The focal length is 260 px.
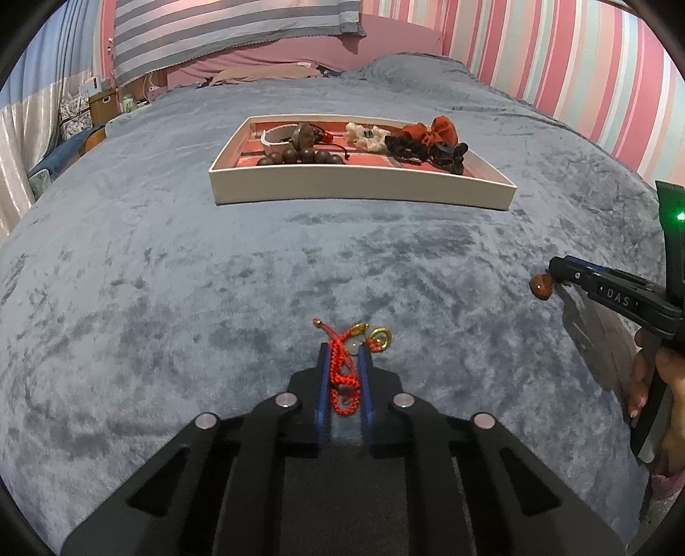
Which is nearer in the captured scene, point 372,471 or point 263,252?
point 372,471

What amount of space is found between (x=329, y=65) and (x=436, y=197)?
174.7 centimetres

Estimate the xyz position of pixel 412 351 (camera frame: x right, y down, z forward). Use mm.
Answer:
(38, 39, 137)

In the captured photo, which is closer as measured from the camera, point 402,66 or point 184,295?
point 184,295

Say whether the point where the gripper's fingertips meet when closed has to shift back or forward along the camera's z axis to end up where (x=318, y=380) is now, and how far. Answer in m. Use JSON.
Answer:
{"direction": "back", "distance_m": 0.039}

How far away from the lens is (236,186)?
0.208 m

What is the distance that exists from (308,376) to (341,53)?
196.8 cm

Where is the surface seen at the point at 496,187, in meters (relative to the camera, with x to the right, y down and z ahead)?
(0.170, -0.104, 0.244)

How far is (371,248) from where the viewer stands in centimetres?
18.9

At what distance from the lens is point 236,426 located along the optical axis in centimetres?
6.9

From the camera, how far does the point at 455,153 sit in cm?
30.7

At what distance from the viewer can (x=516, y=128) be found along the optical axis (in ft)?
1.656

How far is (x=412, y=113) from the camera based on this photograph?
24.27 inches

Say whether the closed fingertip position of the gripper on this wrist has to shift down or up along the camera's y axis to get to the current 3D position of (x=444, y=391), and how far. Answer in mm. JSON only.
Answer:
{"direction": "down", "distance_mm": 24}

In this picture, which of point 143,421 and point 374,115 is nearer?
point 143,421

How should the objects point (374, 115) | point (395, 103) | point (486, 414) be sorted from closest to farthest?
point (486, 414), point (374, 115), point (395, 103)

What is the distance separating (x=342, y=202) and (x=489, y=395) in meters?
0.191

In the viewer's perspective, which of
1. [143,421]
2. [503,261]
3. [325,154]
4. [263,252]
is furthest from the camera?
[325,154]

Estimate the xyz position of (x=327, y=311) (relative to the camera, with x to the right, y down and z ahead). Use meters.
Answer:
(-0.009, 0.017, 0.150)

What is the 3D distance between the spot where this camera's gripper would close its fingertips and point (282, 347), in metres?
0.031

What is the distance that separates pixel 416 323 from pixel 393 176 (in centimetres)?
14.1

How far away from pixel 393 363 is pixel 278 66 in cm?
177.7

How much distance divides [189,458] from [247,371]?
0.243 feet

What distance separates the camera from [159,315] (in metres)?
0.134

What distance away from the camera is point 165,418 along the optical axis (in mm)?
97

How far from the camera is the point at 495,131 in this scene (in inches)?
20.81

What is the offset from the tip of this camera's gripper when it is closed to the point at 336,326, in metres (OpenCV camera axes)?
(-0.004, -0.009, 0.013)
